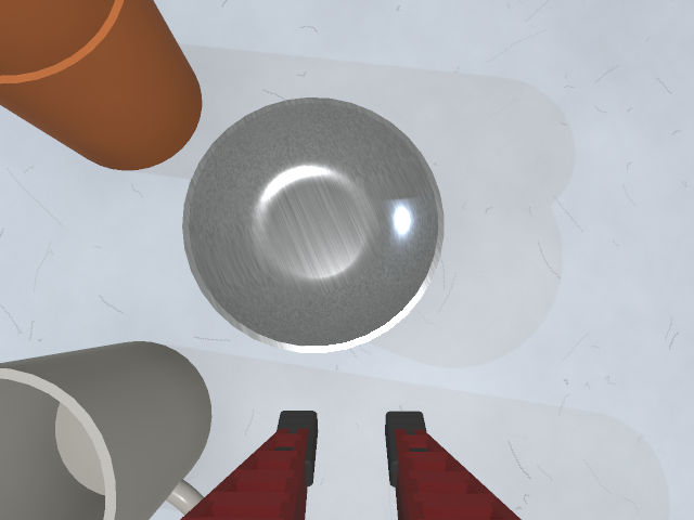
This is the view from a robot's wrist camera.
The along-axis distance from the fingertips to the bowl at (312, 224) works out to 124 millimeters.
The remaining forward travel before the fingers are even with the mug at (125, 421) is 13 millimeters.
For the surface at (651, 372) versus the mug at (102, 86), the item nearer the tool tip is the mug at (102, 86).
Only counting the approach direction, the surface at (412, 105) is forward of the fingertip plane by 169 millimeters.
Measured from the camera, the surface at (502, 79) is 236 millimeters away.
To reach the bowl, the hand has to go left.
